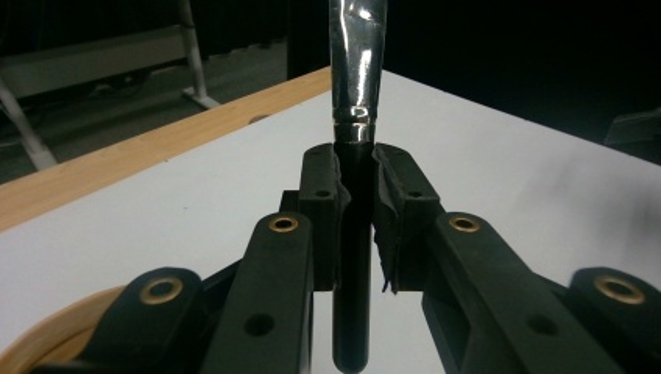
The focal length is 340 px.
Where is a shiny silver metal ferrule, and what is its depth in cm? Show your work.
Pixel: (351, 50)
Opposite edges: (332, 71), (379, 71)
Size in pixels = 379 − 332 = 47 px
Real size ≈ 1.2 cm
Distance from the camera = focal length × real size ÷ size in pixels = 340 × 1.2 ÷ 47 = 8.7 cm
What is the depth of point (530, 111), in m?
0.72
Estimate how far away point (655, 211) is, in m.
0.35
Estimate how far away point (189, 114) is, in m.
1.68
